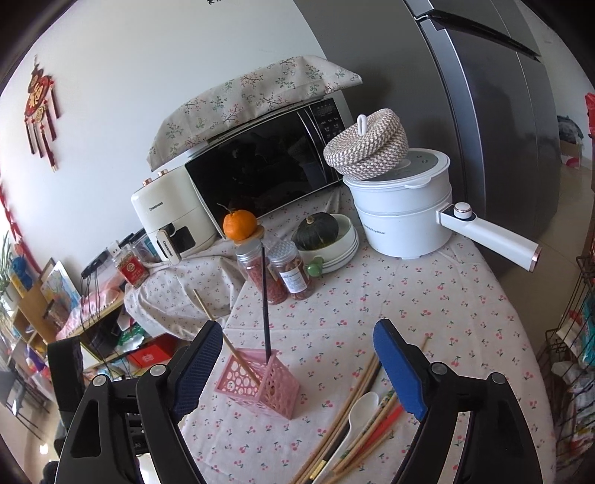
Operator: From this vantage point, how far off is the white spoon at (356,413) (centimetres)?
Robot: ~24.4 cm.
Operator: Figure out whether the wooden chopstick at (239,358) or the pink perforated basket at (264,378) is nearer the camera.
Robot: The pink perforated basket.
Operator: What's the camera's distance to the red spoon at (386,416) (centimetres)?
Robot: ~23.3 cm.
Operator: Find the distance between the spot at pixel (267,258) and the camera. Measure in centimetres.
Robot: ~45.7 cm.
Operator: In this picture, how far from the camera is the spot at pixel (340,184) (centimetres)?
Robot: ~69.2 cm.
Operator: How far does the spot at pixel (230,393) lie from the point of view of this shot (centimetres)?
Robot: ~24.7 cm.
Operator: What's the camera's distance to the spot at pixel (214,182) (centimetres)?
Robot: ~55.8 cm.
